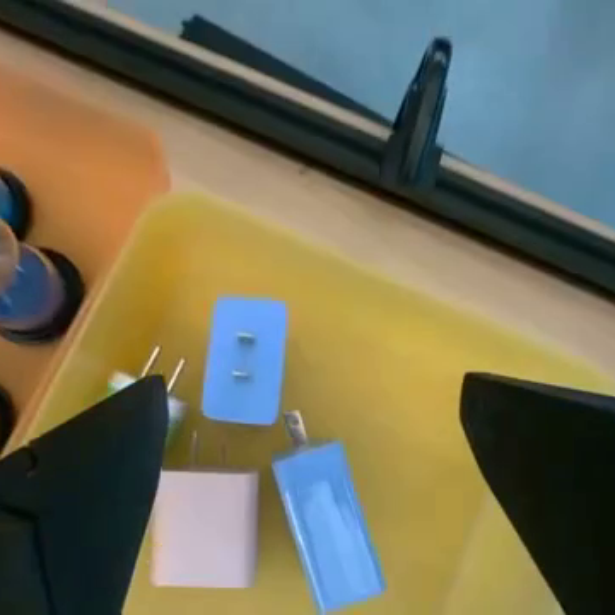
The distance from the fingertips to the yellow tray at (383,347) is 15.8 centimeters.
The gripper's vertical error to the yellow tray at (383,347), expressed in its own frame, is 5.4 centimeters down.
